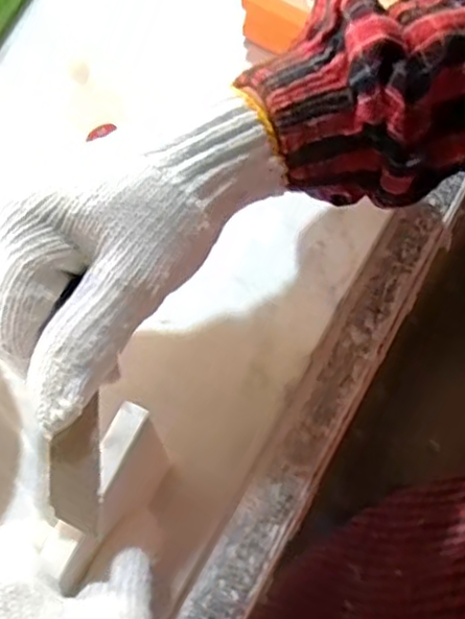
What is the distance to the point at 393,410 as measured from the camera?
115.7 cm

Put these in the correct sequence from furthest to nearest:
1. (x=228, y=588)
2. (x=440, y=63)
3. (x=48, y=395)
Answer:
(x=228, y=588) → (x=440, y=63) → (x=48, y=395)

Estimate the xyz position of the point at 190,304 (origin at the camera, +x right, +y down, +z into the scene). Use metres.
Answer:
(-0.021, -0.002, 0.366)

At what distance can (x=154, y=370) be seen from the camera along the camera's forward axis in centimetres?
35.0

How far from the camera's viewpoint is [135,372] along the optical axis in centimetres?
34.9

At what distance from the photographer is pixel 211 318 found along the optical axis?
14.24 inches

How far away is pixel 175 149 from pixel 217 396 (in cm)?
12.8

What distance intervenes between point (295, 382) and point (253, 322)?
0.121 feet

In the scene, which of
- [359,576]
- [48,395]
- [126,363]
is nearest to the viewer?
[48,395]

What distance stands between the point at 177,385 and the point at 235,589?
0.319 feet

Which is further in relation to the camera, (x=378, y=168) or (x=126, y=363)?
(x=126, y=363)

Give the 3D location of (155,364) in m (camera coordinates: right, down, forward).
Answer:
(-0.037, 0.027, 0.351)

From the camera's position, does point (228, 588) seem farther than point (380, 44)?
Yes

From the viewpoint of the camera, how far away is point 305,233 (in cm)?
38.3

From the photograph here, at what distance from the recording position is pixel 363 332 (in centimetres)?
36.9

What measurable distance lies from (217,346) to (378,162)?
121 mm

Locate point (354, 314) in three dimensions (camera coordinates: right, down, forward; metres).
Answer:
(0.063, 0.003, 0.370)

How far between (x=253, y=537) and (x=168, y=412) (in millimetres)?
70

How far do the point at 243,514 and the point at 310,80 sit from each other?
18.8 centimetres

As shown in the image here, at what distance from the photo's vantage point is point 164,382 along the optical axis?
0.35 meters

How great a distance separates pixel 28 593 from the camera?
0.22 meters

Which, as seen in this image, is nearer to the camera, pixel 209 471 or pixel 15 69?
pixel 209 471

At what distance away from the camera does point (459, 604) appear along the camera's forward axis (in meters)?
0.45
